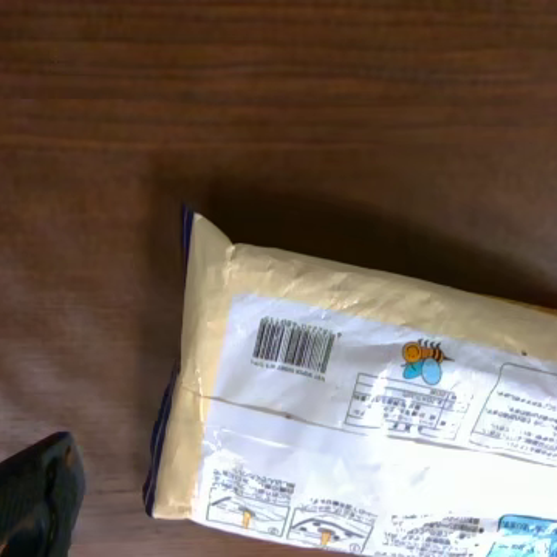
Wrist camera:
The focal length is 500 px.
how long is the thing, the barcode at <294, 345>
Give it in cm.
2.5
